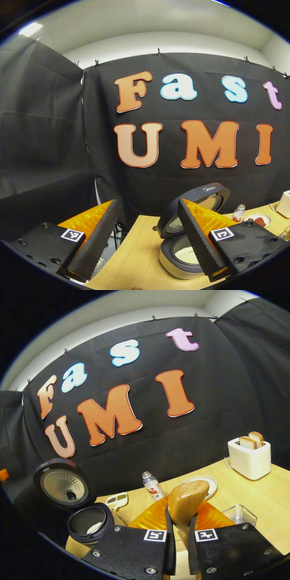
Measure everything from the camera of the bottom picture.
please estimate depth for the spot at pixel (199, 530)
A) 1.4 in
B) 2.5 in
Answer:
B
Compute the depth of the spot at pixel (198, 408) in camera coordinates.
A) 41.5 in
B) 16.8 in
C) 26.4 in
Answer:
C
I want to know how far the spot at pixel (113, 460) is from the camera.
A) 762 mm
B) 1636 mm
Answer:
A
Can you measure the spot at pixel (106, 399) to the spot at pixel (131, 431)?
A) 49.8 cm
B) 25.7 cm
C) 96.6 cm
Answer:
B
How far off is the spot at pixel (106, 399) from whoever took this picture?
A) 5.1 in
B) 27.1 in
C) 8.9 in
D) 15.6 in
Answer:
B
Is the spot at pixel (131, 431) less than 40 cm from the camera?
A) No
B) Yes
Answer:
A
